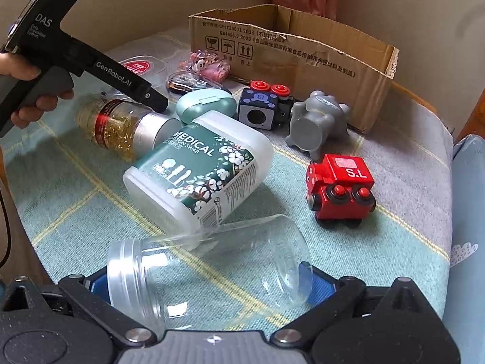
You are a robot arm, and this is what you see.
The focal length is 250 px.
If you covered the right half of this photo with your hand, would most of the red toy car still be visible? no
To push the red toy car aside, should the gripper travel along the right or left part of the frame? right
